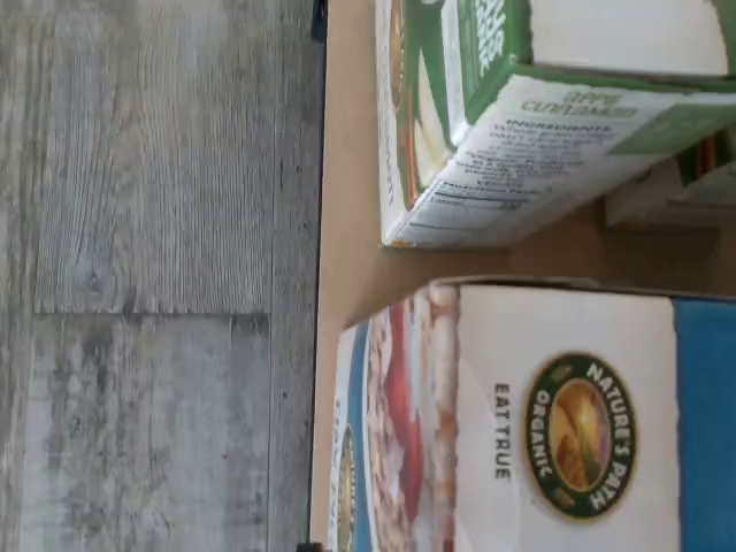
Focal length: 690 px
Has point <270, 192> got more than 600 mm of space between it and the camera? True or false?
false
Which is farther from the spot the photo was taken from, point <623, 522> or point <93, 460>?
Of the two, point <623, 522> and point <93, 460>, the farther is point <93, 460>.
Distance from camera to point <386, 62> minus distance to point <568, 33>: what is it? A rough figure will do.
Along the optical axis, point <386, 62> is offset behind point <568, 33> by 151 mm.
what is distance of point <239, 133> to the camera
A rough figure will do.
The distance between the camera and point <239, 133> comes out to 418 mm.
